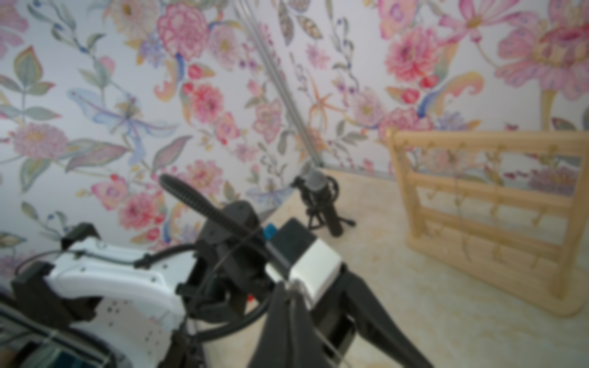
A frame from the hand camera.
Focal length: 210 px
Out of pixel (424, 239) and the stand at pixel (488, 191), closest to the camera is the stand at pixel (488, 191).
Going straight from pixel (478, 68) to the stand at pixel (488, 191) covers 23.4 cm.
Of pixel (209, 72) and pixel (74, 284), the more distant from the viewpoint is pixel (209, 72).
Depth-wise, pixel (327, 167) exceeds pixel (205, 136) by 26.4 cm.
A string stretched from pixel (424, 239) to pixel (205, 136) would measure 72.4 cm.
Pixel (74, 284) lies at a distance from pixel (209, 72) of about 66.5 cm.
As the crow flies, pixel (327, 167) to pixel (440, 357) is 73.6 cm.
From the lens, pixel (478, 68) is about 39.6 cm away.
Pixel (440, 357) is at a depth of 35.5 cm.
